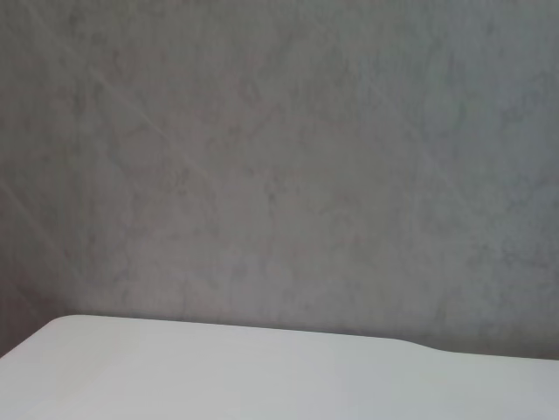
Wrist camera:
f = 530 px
| estimated depth of the point at 18,52 (inches) | 21 |
| depth to the mottled grey wall at 279,157 (inches) | 21 |
| the point at 93,279 depth estimate (inches) | 23 |
